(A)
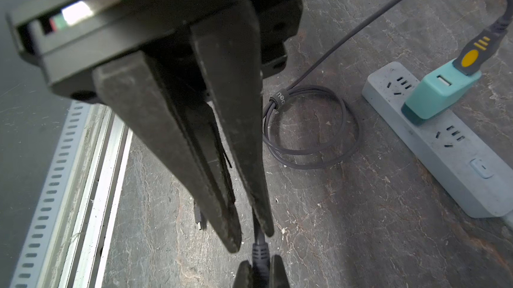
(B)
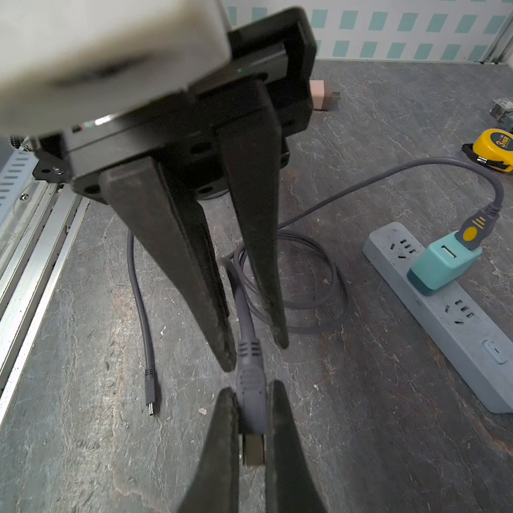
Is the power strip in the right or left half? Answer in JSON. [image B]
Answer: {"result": "right"}
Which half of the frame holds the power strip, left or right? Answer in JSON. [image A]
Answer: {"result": "right"}
